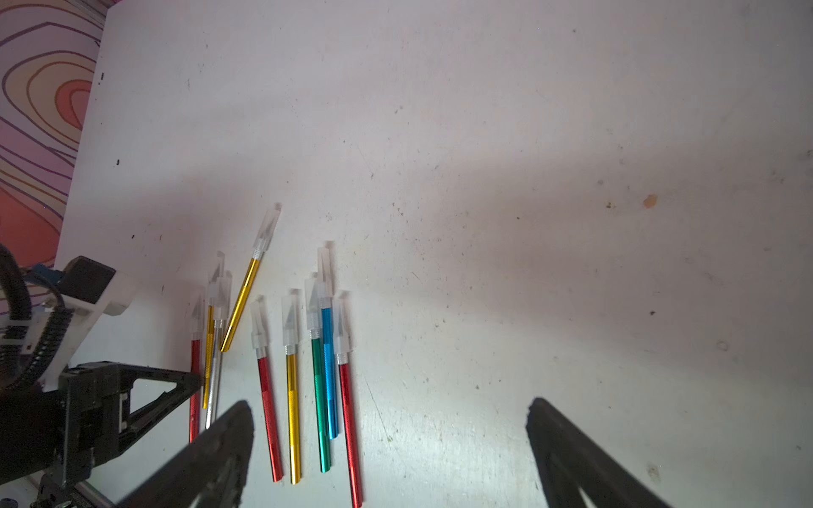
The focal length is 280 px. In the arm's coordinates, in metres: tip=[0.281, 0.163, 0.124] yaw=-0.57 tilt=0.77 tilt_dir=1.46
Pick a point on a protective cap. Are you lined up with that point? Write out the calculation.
Protective cap: pixel (269, 223)
Spot straight below the gripper: (459, 365)
Error right in the picture ~ -0.184 m
Error up in the picture ~ 0.117 m
Picture right, in the arm's axes = (cos(yaw), sin(yaw)) = (cos(-0.57), sin(-0.57)) = (0.842, -0.540)
Picture up, in the arm's axes = (-sin(yaw), cos(yaw)) = (0.540, 0.842)
Move = error right * picture right + error up * picture up = -0.184 * (0.842, -0.540) + 0.117 * (0.540, 0.842) = (-0.092, 0.198) m
Goal = tip + move = (0.281, 0.163) + (-0.092, 0.198) = (0.189, 0.361) m
Distance to move = sqrt((-0.092)**2 + 0.198**2) = 0.218 m
Lined up (within 0.02 m)? 0.218 >= 0.02, so no
